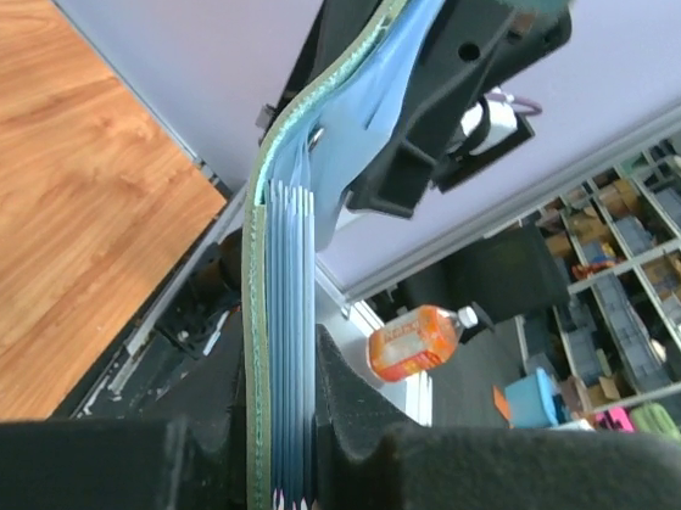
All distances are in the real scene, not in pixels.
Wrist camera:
[INFO] spatial distance pixel (595, 76) to pixel (21, 292): 78.4 centimeters
[INFO] camera-to-pixel (21, 292) distance: 48.6 centimeters
[INFO] pixel (529, 335) or pixel (256, 358) farther away: pixel (529, 335)
[INFO] which nearer pixel (227, 225) vs pixel (648, 446): pixel (648, 446)
[INFO] Distance (pixel (529, 335), pixel (648, 446)): 545.7 centimeters
[INFO] camera depth of pixel (673, 382): 402.2 centimeters
